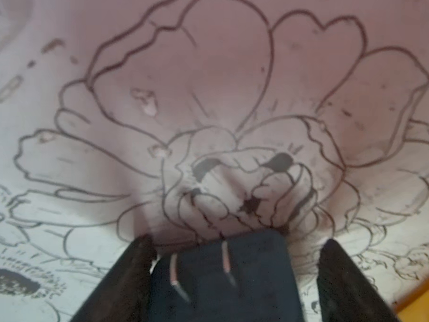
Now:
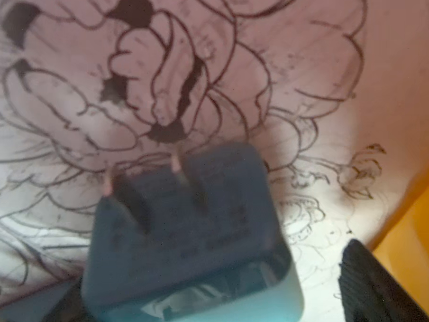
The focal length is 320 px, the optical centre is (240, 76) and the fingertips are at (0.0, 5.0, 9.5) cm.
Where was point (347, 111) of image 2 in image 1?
[411, 222]
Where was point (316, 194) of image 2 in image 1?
[375, 274]
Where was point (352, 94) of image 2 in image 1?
[417, 212]
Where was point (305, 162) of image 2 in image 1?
[372, 253]
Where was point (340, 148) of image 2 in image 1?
[400, 245]
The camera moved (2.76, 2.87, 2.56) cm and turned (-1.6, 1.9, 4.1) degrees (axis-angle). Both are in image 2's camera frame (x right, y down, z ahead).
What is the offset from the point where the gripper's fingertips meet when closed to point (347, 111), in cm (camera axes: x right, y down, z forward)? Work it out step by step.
Match in image 1: (411, 222)
Lens distortion: small, but non-square pixels can throw off triangulation
Depth ≈ 8.0 cm
Right of the camera = (x - centre x) * depth / focal length = (347 - 240) * 8.0 / 320 = 2.7 cm
Down from the camera = (y - centre y) * depth / focal length = (111 - 76) * 8.0 / 320 = 0.9 cm
Offset = (right, down, depth) - fingertips = (2.7, 0.9, 8.0) - (0.0, 5.0, 9.5) = (2.7, -4.1, -1.5) cm
Between the fingers? no
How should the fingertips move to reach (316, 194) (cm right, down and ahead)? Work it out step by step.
Match in image 1: (375, 274)
Lens distortion: small
Without the rotation = (375, 274) rotated by (1.6, -1.9, -4.1) degrees = (374, 250)
Shift in x = 374 - 316 = 58 px
Pixels from centre = 374 - 240 = 134 px
Depth = (focal length * move right - pixels from centre * move ahead) / shift = (320 * 2.76 - 134 * 2.56) / 58 = (883.2 - 343.04) / 58 = 540.16 / 58 = 9.3 cm
Right of the camera ≈ 2.2 cm
Down from the camera ≈ 3.2 cm
Offset = (right, down, depth) - fingertips = (2.2, 3.2, 9.3) - (0.0, 5.0, 9.5) = (2.2, -1.8, -0.2) cm
Between the fingers? maybe
